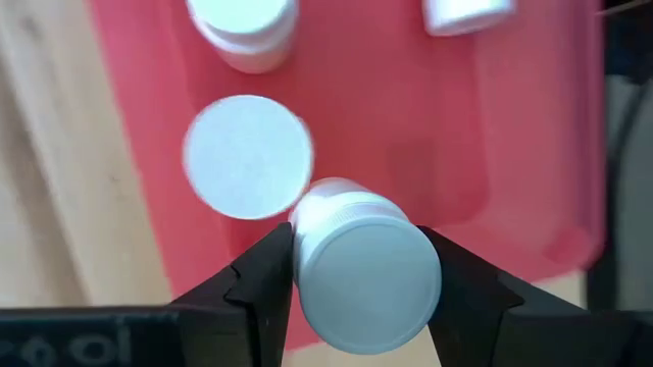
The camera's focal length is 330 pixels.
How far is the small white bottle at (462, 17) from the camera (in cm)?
16.5
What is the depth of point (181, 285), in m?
0.192
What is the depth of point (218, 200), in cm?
12.1
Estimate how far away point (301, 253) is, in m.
0.084
